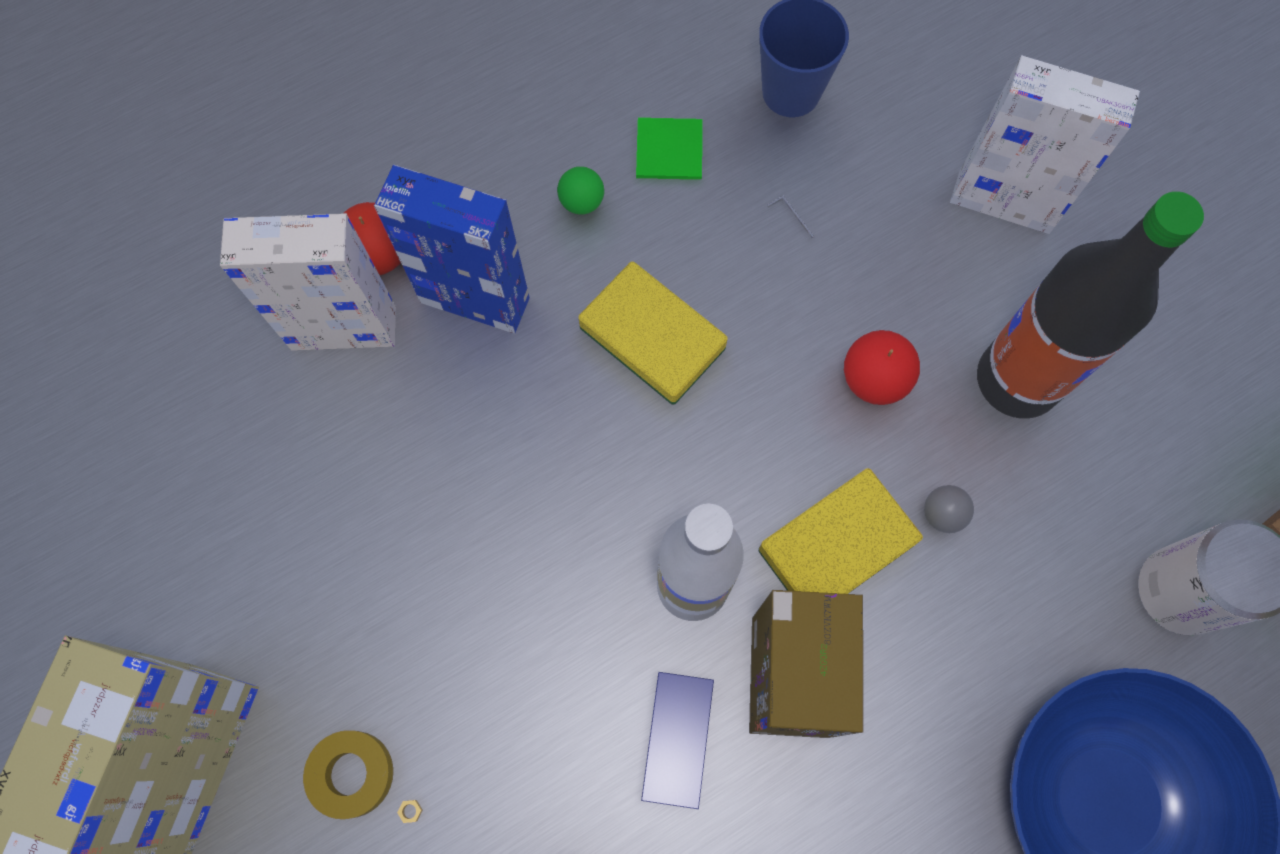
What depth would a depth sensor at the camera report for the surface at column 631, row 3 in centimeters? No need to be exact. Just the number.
109

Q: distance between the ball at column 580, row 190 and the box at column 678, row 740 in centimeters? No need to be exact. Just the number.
48

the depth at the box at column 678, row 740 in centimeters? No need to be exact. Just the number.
85

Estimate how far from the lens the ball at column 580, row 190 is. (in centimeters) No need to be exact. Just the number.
98

